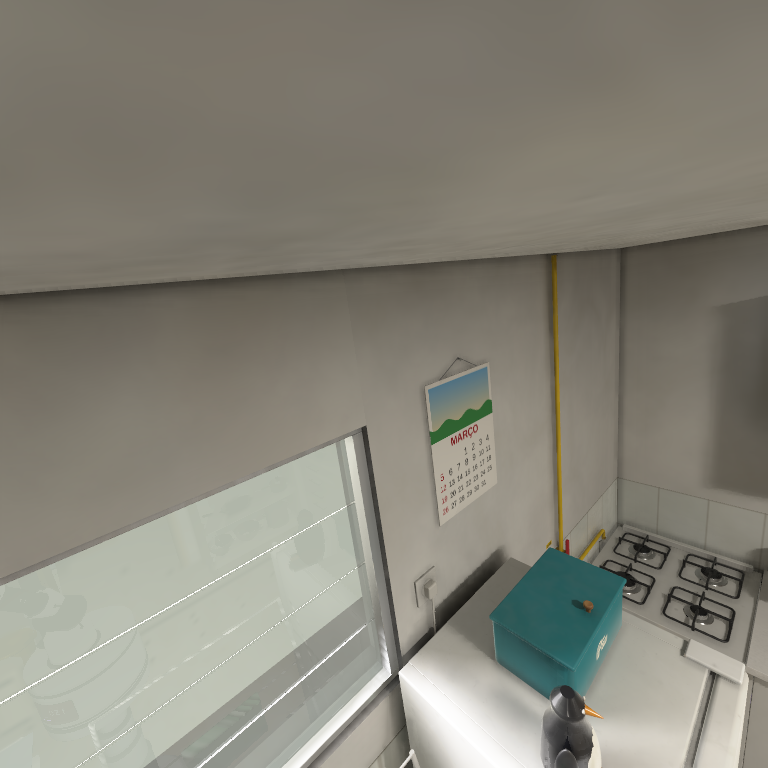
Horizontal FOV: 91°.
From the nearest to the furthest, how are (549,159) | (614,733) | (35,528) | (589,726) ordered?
(549,159), (35,528), (589,726), (614,733)

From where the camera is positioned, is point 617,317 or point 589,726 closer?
point 589,726

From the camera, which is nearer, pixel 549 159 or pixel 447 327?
pixel 549 159

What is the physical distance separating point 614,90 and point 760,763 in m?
2.461

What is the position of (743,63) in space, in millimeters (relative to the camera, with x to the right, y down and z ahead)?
(125, -111, 130)

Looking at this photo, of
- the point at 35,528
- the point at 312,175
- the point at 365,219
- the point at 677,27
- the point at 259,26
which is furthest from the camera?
the point at 35,528

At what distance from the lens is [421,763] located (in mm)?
990

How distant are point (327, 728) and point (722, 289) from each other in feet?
7.047

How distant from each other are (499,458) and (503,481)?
9.5 cm

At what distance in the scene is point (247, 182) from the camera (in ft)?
0.594

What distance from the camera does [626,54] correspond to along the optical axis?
11.4cm

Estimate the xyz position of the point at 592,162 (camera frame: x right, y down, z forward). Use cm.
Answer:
(12.8, -13.6, 23.0)

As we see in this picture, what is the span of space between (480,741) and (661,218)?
1.084 meters

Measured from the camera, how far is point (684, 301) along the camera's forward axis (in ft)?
5.633

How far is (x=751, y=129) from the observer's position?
0.207 metres

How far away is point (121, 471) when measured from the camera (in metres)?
0.560

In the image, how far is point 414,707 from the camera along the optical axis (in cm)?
93.9

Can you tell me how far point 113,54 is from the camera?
0.279ft

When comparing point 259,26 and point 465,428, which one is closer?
point 259,26

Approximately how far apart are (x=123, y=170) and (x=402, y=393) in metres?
0.810

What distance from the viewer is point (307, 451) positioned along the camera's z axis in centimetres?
79.3

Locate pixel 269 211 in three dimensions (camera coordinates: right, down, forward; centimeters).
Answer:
(-7.4, -11.1, 24.1)

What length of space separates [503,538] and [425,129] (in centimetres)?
141.9
